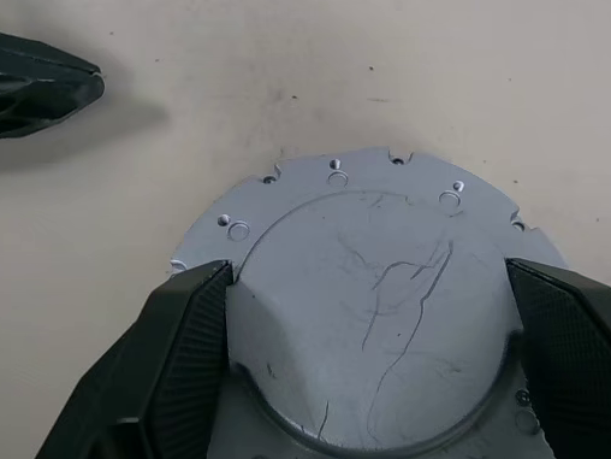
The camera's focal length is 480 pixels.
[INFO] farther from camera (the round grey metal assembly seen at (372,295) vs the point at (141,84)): the point at (141,84)
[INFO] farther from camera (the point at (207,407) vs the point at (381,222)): the point at (381,222)
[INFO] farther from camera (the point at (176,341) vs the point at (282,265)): the point at (282,265)
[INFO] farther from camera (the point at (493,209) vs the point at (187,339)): the point at (493,209)
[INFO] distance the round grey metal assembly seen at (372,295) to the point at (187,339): 0.038m
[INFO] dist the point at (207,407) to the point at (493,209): 0.073m
